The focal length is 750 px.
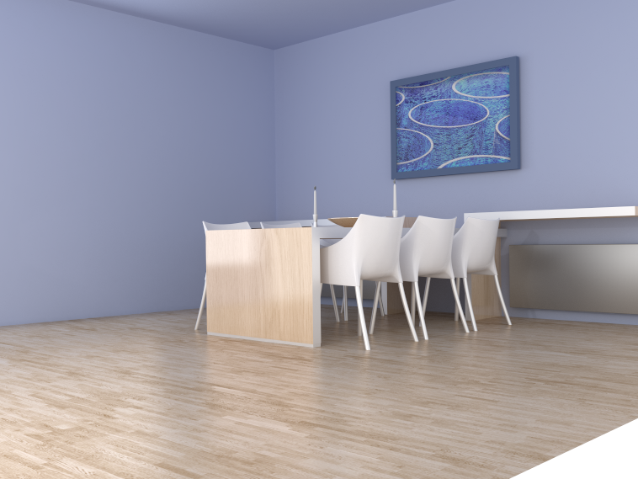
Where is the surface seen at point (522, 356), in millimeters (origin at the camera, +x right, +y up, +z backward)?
(1090, -628, -4051)

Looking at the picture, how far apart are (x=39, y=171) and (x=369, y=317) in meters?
2.95

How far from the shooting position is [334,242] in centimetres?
649

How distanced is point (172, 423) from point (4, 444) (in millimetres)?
552

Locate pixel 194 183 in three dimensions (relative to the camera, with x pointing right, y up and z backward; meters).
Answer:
(-1.20, 0.55, -7.20)

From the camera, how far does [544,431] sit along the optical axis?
2.47 meters

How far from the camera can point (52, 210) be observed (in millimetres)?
6101

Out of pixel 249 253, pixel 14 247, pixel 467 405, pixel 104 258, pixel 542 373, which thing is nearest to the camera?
pixel 467 405

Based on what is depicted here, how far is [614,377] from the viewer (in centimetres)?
342

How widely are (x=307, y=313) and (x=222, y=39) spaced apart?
398cm

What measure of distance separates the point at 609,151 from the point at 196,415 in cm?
410

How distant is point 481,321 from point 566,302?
655 millimetres

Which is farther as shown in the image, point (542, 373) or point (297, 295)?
point (297, 295)

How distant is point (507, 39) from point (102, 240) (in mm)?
3803

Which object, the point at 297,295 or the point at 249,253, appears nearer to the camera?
the point at 297,295

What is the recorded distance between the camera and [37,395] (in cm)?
309

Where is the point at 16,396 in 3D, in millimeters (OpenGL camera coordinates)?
(-1266, -655, -3073)

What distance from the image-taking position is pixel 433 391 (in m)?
3.12

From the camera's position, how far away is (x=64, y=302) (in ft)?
20.2

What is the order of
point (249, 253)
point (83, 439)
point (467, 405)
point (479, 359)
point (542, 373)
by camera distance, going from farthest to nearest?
point (249, 253) > point (479, 359) > point (542, 373) > point (467, 405) > point (83, 439)

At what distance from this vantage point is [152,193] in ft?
22.4

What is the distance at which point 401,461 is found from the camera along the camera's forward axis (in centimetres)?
213

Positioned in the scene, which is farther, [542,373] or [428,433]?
[542,373]
